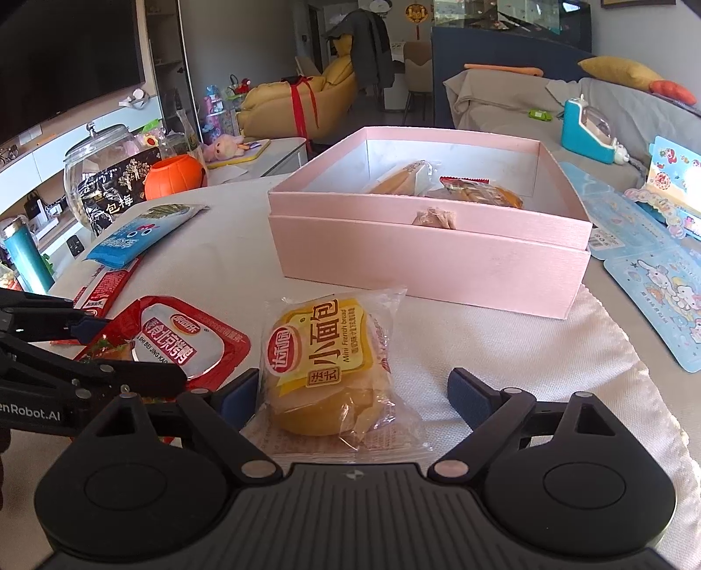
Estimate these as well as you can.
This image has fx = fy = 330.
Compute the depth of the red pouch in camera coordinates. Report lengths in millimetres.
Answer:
It's roughly 175 mm from the lens.
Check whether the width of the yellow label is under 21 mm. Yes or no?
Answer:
no
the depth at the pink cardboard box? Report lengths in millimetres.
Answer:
It's 182 mm away.
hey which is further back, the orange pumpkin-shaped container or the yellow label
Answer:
The orange pumpkin-shaped container, it's more distant.
